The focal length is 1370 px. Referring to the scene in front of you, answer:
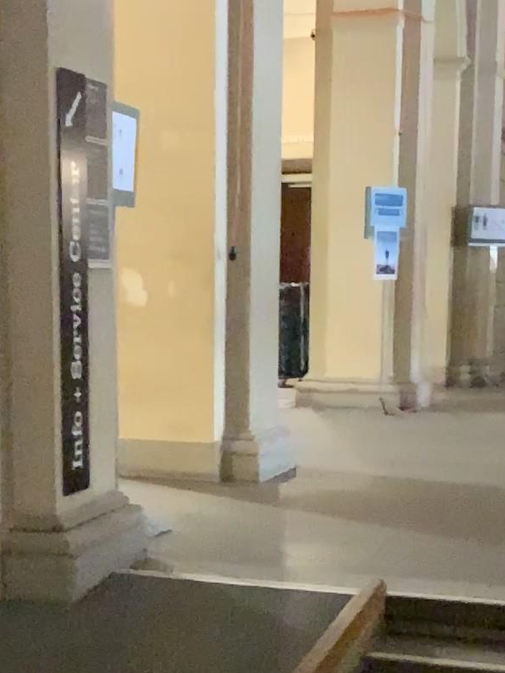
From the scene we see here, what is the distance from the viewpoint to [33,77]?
5007 mm

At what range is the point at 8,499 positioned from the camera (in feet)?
15.9

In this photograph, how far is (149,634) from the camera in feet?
14.4

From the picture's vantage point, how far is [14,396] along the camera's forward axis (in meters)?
4.88
